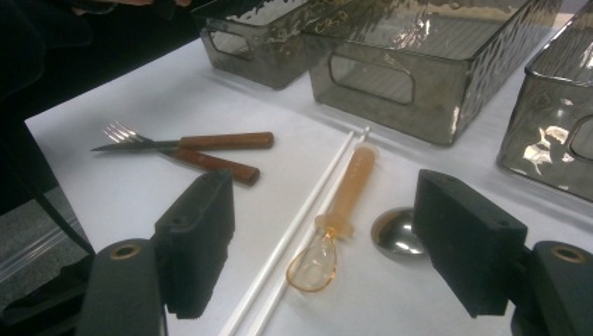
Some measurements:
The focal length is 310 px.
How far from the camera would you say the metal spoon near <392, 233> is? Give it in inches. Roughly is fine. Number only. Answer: 8
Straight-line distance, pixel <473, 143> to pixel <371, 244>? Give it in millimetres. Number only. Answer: 127
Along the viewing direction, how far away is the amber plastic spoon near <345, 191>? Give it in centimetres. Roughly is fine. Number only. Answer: 22
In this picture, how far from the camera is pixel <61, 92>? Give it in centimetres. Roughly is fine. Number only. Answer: 99
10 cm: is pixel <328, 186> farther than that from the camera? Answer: yes
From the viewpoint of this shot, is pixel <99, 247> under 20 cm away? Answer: no
